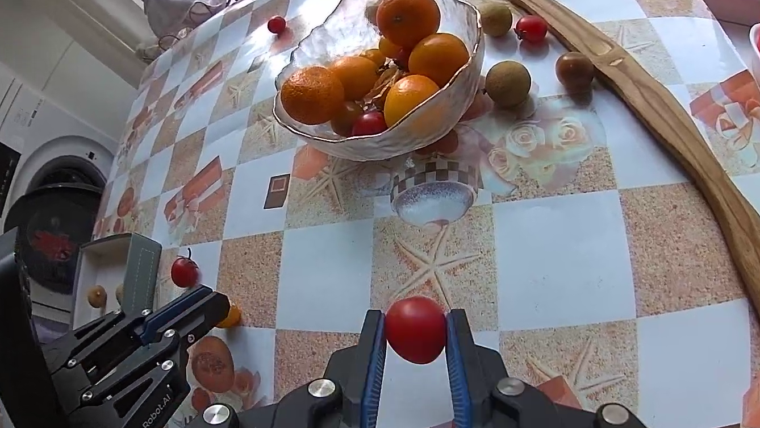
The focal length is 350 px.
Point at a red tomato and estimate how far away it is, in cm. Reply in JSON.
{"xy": [415, 329], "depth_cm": 10.6}
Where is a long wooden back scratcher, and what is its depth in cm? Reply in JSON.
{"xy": [678, 119], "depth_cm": 13.8}
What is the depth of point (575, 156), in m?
0.17
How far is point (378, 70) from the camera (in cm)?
20.5
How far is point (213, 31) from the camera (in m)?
0.38
